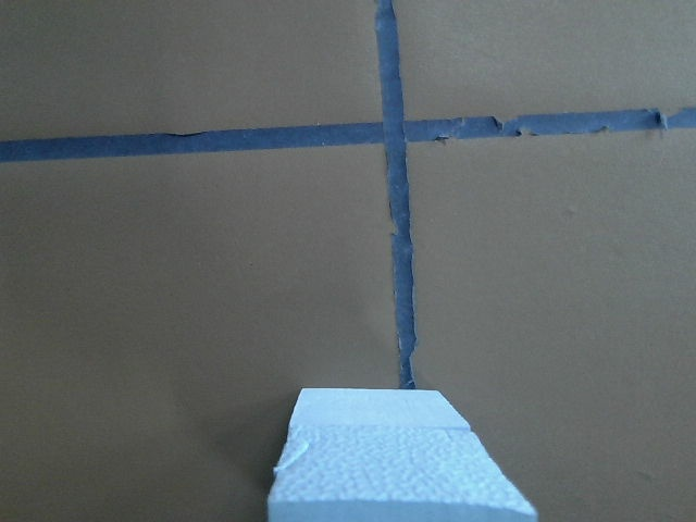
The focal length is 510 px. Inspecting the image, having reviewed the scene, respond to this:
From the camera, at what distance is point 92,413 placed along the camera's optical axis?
22.3cm

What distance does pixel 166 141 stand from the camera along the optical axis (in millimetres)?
229

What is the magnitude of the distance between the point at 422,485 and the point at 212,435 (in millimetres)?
126

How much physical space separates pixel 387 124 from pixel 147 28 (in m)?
0.118

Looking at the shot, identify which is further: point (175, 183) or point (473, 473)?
point (175, 183)

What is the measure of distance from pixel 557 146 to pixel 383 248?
0.309ft

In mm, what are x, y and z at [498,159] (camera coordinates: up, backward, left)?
(48, -234, -69)

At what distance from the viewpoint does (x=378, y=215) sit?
23.1 centimetres

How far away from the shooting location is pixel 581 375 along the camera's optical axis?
0.231 meters

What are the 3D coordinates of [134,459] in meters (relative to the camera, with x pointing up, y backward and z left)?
(-0.086, -0.223, 0.094)

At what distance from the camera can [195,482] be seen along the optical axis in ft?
0.732

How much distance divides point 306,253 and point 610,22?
181 millimetres

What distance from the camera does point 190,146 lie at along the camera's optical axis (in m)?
0.229

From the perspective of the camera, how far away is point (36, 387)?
222 mm

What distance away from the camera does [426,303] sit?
23.0cm

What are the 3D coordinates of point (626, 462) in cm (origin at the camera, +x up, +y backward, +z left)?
(-9.1, -23.0, -12.7)

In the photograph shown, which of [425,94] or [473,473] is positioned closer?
[473,473]

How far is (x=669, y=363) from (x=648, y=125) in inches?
4.39

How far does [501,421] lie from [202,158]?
180 millimetres

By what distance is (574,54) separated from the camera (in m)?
0.237
